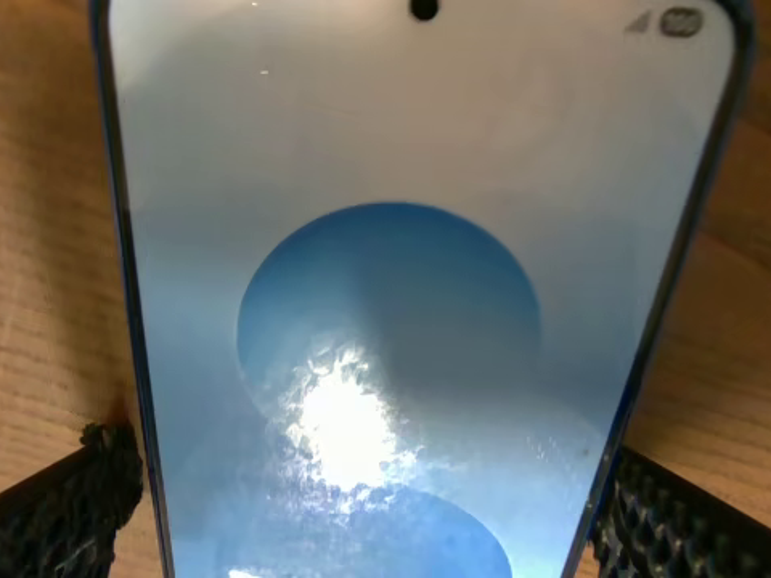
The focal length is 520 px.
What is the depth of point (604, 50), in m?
0.064
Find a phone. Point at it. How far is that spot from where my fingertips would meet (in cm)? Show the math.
Where the fingertips would meet: pixel (353, 474), depth ≈ 9.5 cm
Phone: pixel (413, 169), depth ≈ 7.0 cm
Ahead = object depth − fingertip depth = 7.0 − 9.5 = -2.5 cm
Right of the fingertips ≈ 0.8 cm
Down from the fingertips ≈ -5.0 cm
Straight-line distance = √(ahead² + right² + down²) = √((-2.5)² + 0.8² + (-5.0)²) = 5.6 cm
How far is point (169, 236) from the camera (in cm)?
7.5
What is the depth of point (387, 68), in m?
0.065
